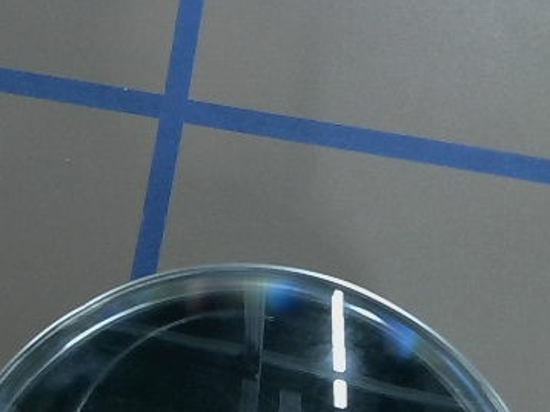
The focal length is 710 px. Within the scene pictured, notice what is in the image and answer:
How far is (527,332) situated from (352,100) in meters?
0.119

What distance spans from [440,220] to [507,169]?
0.035m

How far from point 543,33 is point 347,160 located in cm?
9.7

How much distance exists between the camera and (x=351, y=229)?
0.295m

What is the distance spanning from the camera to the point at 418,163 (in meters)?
0.300

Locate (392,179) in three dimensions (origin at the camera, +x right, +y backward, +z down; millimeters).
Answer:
(48, -299, -11)

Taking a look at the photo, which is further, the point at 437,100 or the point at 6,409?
the point at 437,100

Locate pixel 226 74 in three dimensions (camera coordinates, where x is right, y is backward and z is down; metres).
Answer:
(-0.020, -0.302, -0.054)

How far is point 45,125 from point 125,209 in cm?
4.9

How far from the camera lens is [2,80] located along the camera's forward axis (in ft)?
0.976

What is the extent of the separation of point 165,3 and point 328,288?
144 millimetres

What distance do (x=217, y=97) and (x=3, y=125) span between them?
90 millimetres

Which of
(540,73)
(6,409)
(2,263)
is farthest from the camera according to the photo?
(540,73)

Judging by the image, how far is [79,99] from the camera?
0.298 meters

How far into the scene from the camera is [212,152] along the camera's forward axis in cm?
29.7

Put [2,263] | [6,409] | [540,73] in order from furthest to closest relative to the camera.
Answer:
[540,73], [2,263], [6,409]

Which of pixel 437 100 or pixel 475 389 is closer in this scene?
pixel 475 389

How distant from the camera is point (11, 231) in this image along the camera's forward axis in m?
0.289

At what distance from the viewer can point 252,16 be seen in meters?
0.306

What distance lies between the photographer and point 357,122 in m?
0.301

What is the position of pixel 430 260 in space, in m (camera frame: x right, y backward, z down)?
(0.063, -0.294, 0.022)

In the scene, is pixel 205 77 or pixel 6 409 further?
pixel 205 77

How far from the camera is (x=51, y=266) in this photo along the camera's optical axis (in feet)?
0.944
